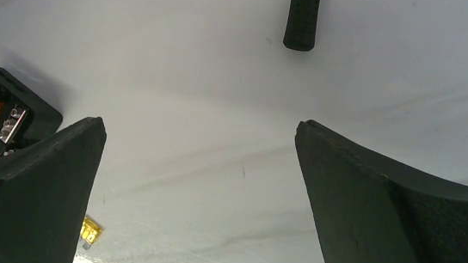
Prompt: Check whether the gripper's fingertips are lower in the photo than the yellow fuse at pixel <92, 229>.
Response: No.

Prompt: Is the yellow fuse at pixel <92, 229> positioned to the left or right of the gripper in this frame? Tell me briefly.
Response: Horizontally, the yellow fuse at pixel <92, 229> is offset from the gripper to the left.

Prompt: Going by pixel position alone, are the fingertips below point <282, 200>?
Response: No.

